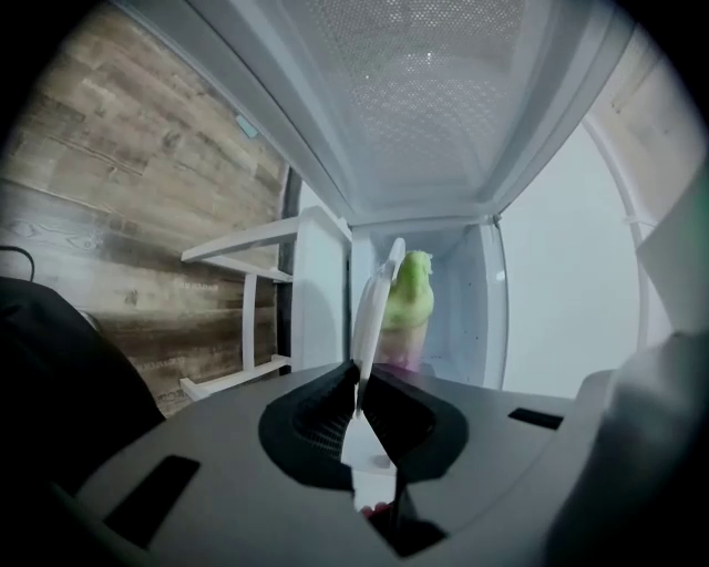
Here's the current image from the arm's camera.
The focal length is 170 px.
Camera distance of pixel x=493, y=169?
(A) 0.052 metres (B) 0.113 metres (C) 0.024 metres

B

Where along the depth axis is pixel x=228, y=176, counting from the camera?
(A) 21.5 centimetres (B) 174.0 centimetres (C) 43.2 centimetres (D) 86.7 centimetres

C

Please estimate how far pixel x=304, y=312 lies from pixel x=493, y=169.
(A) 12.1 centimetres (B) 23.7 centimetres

B

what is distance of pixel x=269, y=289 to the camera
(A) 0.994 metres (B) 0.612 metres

B

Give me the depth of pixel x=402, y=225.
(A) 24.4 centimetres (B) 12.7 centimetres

A

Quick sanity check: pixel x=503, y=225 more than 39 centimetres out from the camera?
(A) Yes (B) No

B

